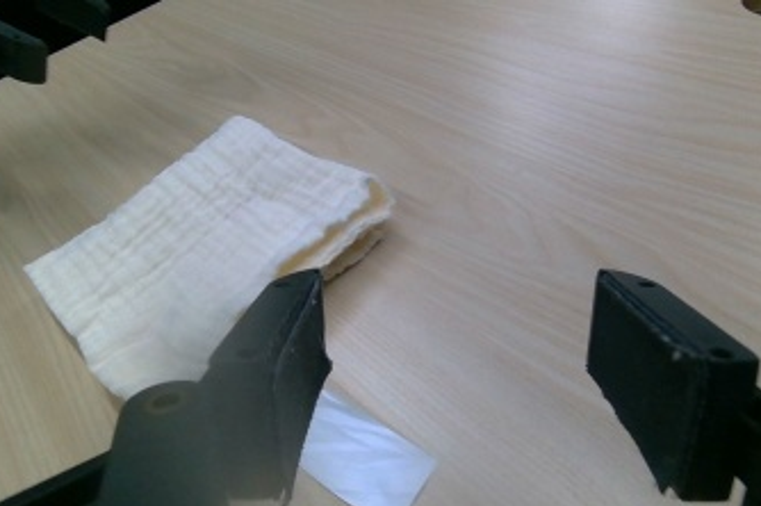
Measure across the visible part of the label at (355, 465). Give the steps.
Actual size ≈ 2.8 cm
Opposite edges: (336, 495), (383, 426)
Size in the image = √((383 − 336)² + (495 − 426)²) = 83 px
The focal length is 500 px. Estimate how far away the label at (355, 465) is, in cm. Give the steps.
Distance = focal length × actual size / size in the image = 500 × 2.8 / 83 = 16.9 cm
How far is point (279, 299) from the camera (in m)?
0.090
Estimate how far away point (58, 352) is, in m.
0.237
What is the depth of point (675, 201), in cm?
23.2
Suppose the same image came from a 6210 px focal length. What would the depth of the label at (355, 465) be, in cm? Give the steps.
Distance = focal length × actual size / size in the image = 6210 × 2.8 / 83 = 209.5 cm
